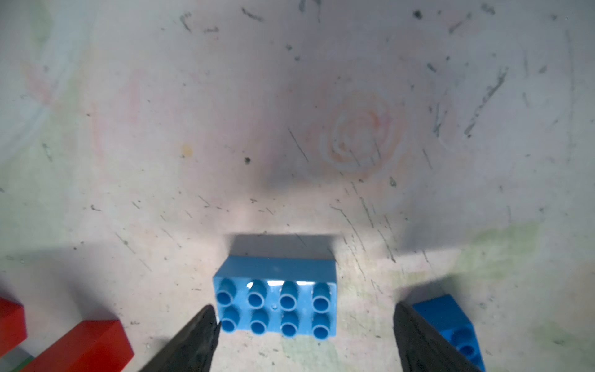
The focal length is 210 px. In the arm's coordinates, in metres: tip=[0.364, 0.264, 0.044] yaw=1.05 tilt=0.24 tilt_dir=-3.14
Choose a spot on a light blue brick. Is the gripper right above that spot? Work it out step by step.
Light blue brick: pixel (275, 280)
Where the gripper would land: (303, 298)
Gap right in the image ≈ -0.014 m
Gap up in the image ≈ 0.008 m
Image right, in the arm's axes = (cos(yaw), sin(yaw)) = (cos(1.05), sin(1.05)) = (0.498, 0.867)
Image up, in the arm's axes = (-sin(yaw), cos(yaw)) = (-0.867, 0.498)
Move = gap right · image right + gap up · image up = -0.014 · (0.498, 0.867) + 0.008 · (-0.867, 0.498) = (-0.014, -0.008) m
Goal = tip + move = (0.364, 0.264) + (-0.014, -0.008) = (0.350, 0.256) m
Distance to move = √((-0.014)² + (-0.008)²) = 0.016 m
Lined up (within 0.02 m)? 0.016 < 0.02, so yes
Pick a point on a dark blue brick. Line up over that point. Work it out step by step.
Dark blue brick: pixel (451, 319)
Where the gripper would land: (303, 298)
Gap right in the image ≈ 0.075 m
Gap up in the image ≈ -0.011 m
Image right, in the arm's axes = (cos(yaw), sin(yaw)) = (cos(1.05), sin(1.05)) = (0.498, 0.867)
Image up, in the arm's axes = (-sin(yaw), cos(yaw)) = (-0.867, 0.498)
Move = gap right · image right + gap up · image up = 0.075 · (0.498, 0.867) + (-0.011) · (-0.867, 0.498) = (0.047, 0.060) m
Goal = tip + move = (0.364, 0.264) + (0.047, 0.060) = (0.411, 0.324) m
Distance to move = √(0.047² + 0.060²) = 0.076 m
Lined up already (within 0.02 m)? 0.076 ≥ 0.02, so no
